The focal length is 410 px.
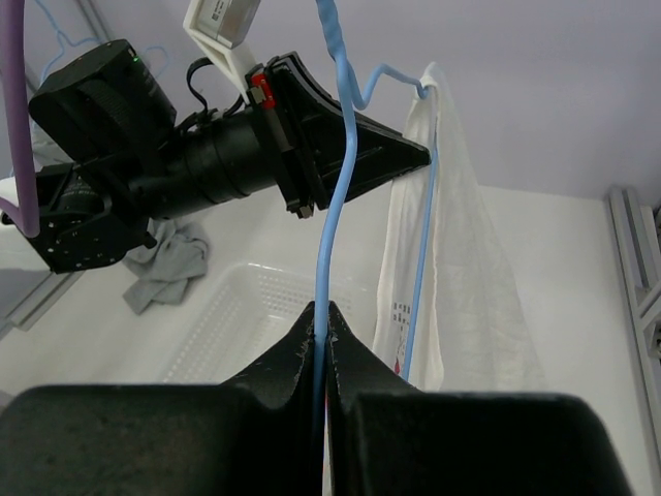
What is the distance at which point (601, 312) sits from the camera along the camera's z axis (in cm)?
63.6

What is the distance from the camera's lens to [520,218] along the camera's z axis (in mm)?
794

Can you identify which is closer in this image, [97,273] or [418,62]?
[418,62]

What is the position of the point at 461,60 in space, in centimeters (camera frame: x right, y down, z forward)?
(22.9, -33.4, 70.2)

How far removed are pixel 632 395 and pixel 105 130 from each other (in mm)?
684

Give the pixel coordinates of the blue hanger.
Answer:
(333, 207)

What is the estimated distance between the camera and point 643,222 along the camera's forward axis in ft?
2.402

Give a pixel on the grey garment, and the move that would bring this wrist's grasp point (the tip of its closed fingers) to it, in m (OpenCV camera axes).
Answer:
[165, 271], offset (-0.303, 0.017, 0.602)

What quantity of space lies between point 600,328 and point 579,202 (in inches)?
11.67

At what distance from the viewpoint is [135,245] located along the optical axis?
295mm

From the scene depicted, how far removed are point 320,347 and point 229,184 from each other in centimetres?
19.8

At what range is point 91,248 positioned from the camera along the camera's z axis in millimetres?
288

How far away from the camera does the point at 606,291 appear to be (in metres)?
0.659

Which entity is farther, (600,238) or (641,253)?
(600,238)

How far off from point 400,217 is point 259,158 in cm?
10.2

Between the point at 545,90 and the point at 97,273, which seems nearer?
the point at 545,90

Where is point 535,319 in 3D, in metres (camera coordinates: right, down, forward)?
(0.328, 0.109, 0.642)

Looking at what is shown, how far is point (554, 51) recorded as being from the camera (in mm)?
642

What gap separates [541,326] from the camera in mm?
634
